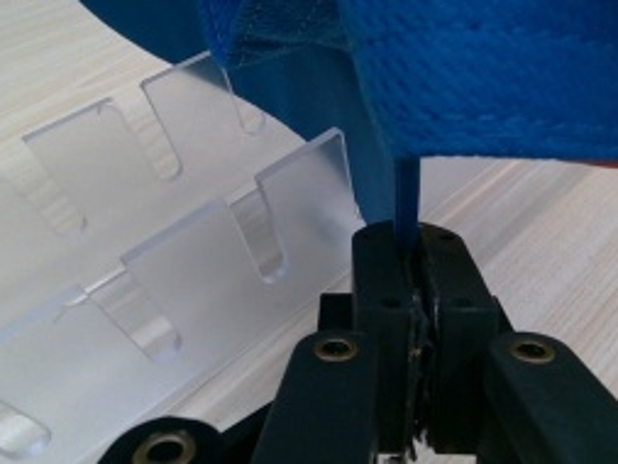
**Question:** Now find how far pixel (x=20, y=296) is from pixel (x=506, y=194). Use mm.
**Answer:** 193 millimeters

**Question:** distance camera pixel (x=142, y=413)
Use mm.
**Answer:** 169 millimeters

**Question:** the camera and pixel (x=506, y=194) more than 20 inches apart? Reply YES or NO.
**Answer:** NO

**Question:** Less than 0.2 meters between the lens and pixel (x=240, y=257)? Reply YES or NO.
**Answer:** YES

